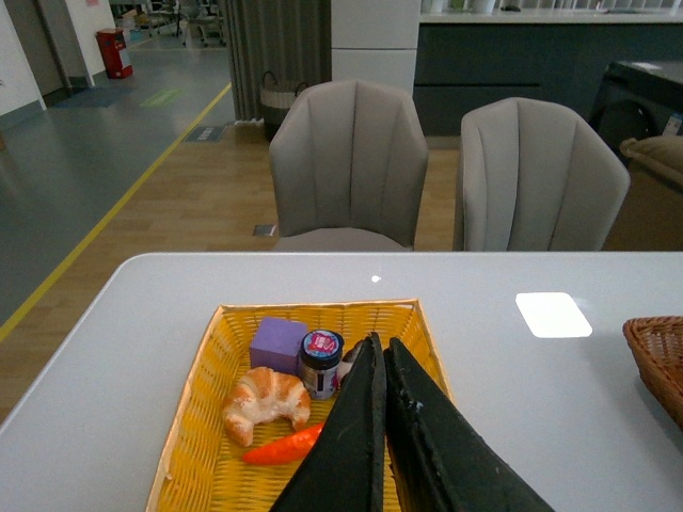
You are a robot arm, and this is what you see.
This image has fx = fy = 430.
please estimate depth for the spot at pixel column 621, row 448
=> Its depth is about 473 mm.
Along the viewing direction, how far away is the spot at pixel column 248, row 322?
=> Roughly 573 mm.
Depth of the spot at pixel column 145, row 324 from the viewer?
=> Depth: 649 mm.
The spot at pixel column 264, row 421 or the spot at pixel column 174, row 449: which one is farther away from the camera?
=> The spot at pixel column 264, row 421 is deeper.
